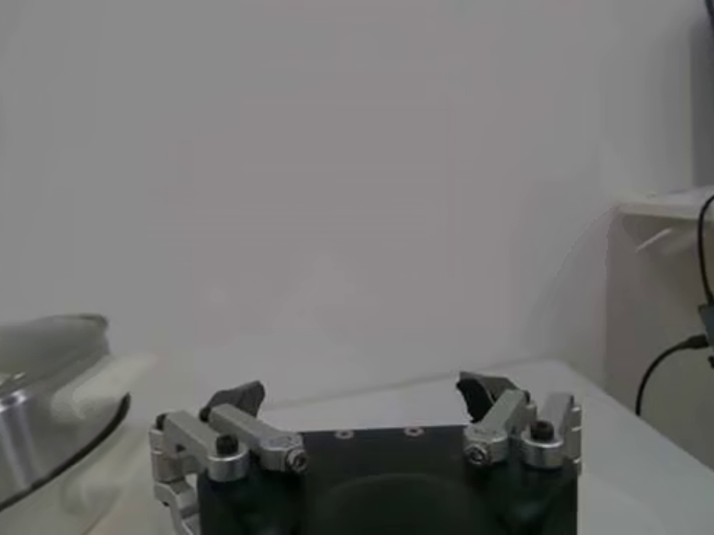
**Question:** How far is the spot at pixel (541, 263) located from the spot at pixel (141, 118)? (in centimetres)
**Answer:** About 59.1 centimetres.

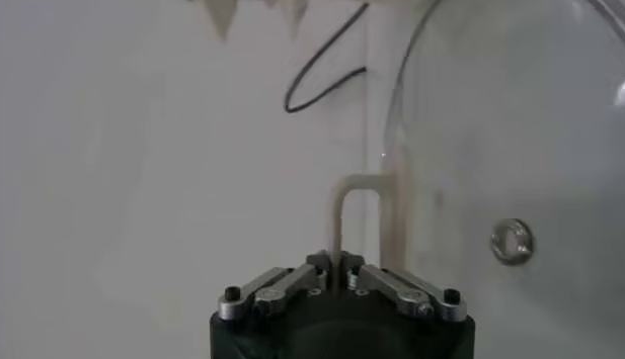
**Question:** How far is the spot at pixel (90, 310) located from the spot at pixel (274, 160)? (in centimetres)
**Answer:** About 34.5 centimetres.

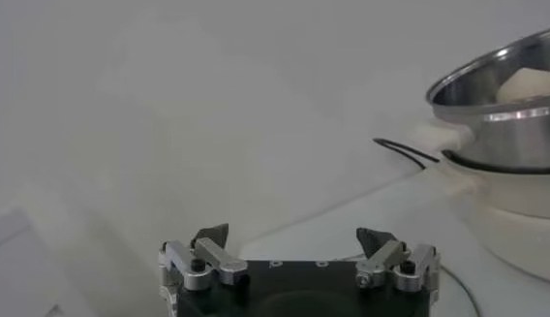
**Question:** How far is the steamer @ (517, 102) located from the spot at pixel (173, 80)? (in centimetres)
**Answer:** About 55.0 centimetres.

